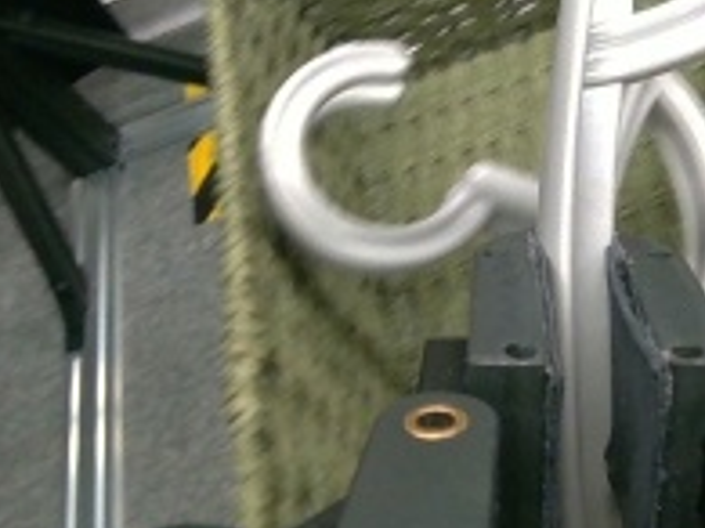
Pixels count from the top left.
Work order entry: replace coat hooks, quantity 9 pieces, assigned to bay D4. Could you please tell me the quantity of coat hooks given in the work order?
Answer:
The work order gives a quantity of 9 pieces.
What's the camera depth reading for pixel <84, 142>? In cm, please.
Answer:
Roughly 133 centimetres.
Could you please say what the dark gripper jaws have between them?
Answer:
A pale, silvery upright bar is between the dark gripper jaws.
Check: the hook at <291, 160> nearer than 15 centimetres to camera?
Answer:
No.
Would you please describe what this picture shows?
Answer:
A dark gripper holds a silvery metal piece with curved hooks in front of a green woven surface, with grey flooring and metal rails at the left.
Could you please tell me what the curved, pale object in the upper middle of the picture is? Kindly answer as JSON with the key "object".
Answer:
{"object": "hook"}
Judging from the image, how far is pixel <229, 37> from the hook at <291, 160>? In cm, please.
Answer:
Roughly 4 centimetres.
Pixel <204, 117>: how much farther than pixel <460, 327>? In cm, please.
Answer:
Roughly 110 centimetres.
